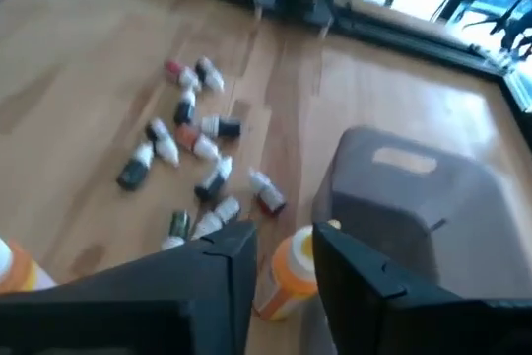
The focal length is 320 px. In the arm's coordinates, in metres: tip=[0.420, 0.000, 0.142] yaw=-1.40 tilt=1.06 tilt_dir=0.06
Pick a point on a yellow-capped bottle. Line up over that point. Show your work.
Yellow-capped bottle: pixel (289, 274)
Going straight down, the gripper lands at: (230, 337)
Gap right in the picture ≈ 0.020 m
Gap up in the picture ≈ 0.014 m
Picture right, in the arm's axes = (cos(yaw), sin(yaw)) = (cos(-1.40), sin(-1.40)) = (0.170, -0.985)
Picture up, in the arm's axes = (-sin(yaw), cos(yaw)) = (0.985, 0.170)
Move = gap right * picture right + gap up * picture up = 0.020 * (0.170, -0.985) + 0.014 * (0.985, 0.170) = (0.017, -0.017) m
Target = tip + move = (0.420, 0.000) + (0.017, -0.017) = (0.437, -0.017) m
Length of the move = sqrt(0.017^2 + (-0.017)^2) = 0.024 m
Already lined up (within 0.02 m)? 0.024 >= 0.02, so no
